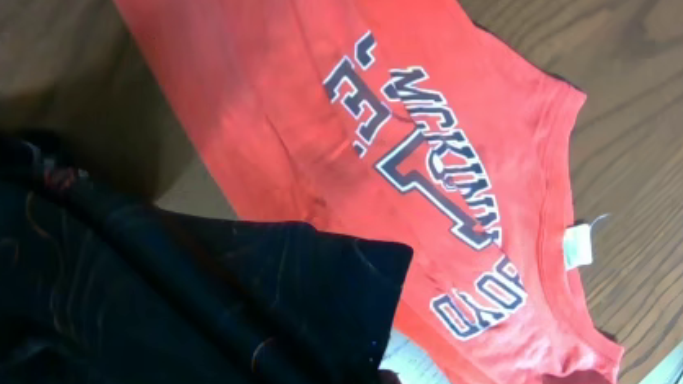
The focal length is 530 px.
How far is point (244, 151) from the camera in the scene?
1.155 ft

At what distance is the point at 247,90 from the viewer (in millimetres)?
345

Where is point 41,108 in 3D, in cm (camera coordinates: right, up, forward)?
(-18.2, 5.0, 33.0)

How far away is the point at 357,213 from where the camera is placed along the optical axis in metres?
0.362

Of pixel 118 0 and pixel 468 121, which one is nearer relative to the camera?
pixel 118 0

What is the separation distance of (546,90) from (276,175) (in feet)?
0.681

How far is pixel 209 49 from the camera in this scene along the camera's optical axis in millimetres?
338

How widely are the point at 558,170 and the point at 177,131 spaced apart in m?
0.275

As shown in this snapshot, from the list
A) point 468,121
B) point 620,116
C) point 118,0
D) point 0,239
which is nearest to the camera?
point 0,239

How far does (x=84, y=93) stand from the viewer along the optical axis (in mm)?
334

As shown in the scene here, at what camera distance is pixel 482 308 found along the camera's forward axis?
39.1 cm

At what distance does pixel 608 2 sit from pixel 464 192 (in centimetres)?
18.2

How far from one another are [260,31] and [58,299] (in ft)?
0.647

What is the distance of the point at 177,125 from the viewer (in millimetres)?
346

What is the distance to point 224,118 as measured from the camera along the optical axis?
347mm

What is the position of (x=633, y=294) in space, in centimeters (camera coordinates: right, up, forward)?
(24.4, -8.6, 42.8)

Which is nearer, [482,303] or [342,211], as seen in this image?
[342,211]

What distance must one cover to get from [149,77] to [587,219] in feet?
1.104

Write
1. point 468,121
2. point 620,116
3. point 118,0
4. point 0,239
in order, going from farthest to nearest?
point 620,116
point 468,121
point 118,0
point 0,239

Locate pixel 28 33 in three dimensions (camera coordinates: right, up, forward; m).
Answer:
(-0.185, 0.094, 0.325)

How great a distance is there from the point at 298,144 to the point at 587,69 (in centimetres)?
22.8

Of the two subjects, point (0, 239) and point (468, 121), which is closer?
point (0, 239)

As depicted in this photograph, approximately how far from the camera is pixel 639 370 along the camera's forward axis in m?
0.437
